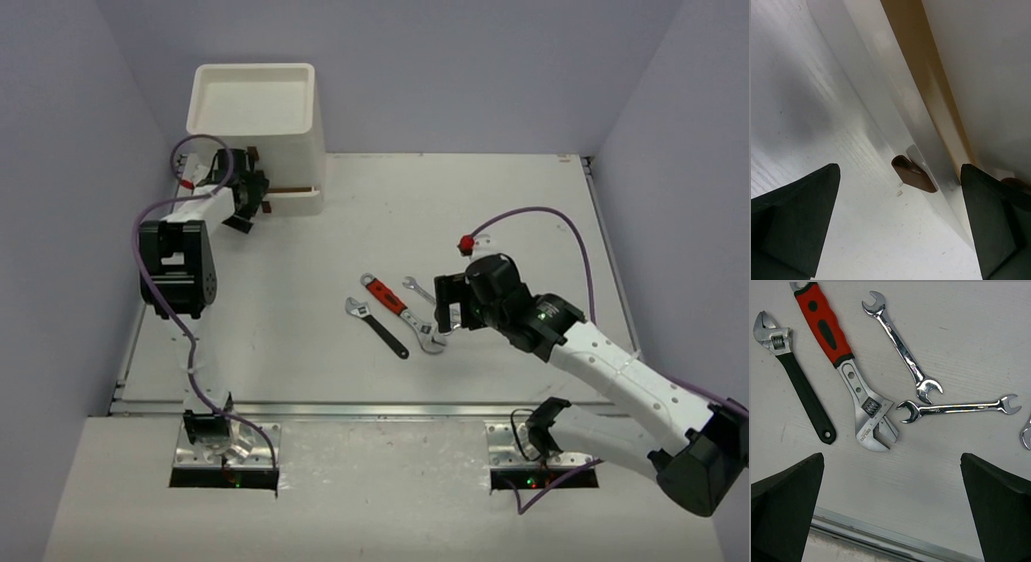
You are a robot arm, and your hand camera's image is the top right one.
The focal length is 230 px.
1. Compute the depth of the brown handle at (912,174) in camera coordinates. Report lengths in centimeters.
15.4
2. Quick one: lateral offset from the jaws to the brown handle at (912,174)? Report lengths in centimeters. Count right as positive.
0.8
